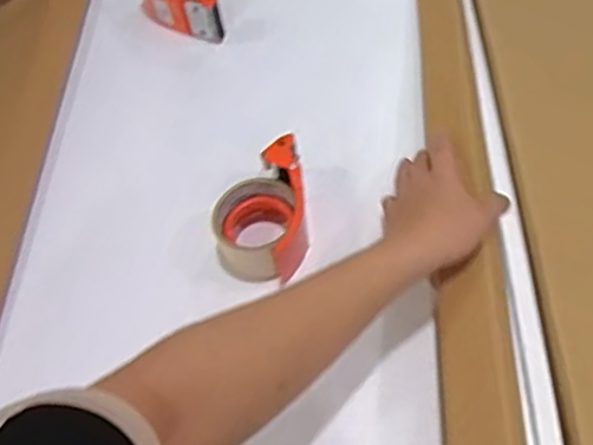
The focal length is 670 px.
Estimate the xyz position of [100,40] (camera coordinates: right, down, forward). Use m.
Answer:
(-0.255, -0.237, 0.871)

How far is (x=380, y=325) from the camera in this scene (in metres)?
0.61

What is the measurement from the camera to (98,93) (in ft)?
2.65

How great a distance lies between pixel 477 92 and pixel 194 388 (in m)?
0.51

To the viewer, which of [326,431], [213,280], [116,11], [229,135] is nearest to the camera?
[326,431]

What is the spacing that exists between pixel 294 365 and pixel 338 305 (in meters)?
0.06

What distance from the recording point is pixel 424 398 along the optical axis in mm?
576

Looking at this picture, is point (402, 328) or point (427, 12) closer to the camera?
point (402, 328)

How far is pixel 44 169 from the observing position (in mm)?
747

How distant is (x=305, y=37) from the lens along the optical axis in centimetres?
85.7

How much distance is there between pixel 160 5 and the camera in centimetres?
87.2

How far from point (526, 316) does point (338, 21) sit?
1.523ft

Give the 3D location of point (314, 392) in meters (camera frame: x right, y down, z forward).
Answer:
(0.016, 0.147, 0.583)

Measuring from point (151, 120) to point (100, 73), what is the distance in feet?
0.37

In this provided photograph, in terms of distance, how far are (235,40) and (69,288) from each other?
388mm

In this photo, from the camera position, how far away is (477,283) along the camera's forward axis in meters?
0.56

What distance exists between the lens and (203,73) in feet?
2.69

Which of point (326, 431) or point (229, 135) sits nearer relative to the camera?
point (326, 431)

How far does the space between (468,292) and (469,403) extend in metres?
0.09

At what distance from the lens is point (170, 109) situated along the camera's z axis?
786 millimetres

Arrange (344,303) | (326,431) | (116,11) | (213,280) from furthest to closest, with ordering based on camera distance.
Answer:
(116,11), (213,280), (326,431), (344,303)

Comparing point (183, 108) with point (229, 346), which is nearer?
point (229, 346)

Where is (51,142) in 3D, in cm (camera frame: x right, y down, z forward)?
(-28.2, -9.2, 76.8)
